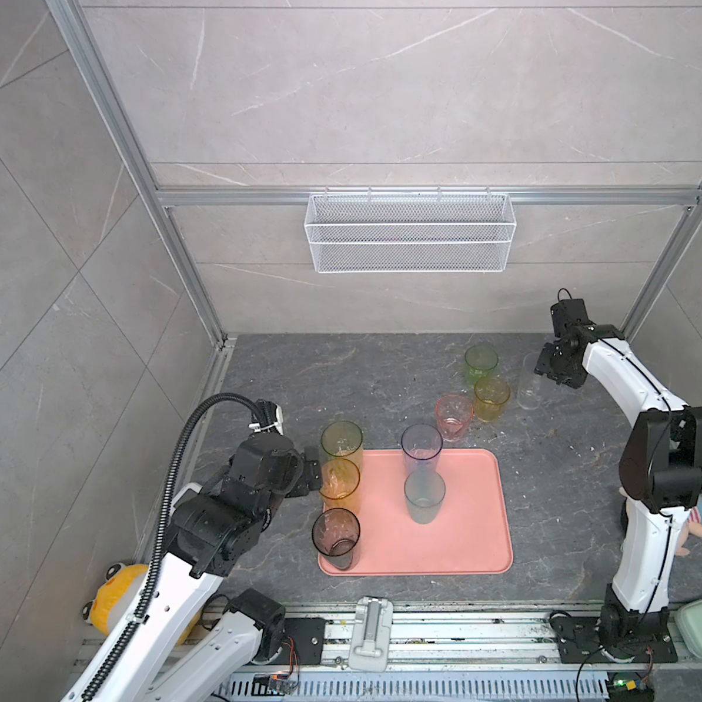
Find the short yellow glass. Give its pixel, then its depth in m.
(489, 391), 1.042 m
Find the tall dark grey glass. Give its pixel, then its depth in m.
(336, 538), 0.834 m
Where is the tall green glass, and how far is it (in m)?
(336, 438), 0.875 m
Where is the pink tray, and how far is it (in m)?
(472, 533), 0.902 m
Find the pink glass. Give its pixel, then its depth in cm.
(453, 416), 104.4 cm
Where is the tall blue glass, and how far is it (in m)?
(417, 439), 0.853 m
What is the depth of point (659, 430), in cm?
54.2
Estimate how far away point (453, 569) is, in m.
0.83
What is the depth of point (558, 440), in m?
1.02
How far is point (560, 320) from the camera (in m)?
0.82
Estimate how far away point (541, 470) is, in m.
0.97
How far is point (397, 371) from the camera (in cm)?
115.5
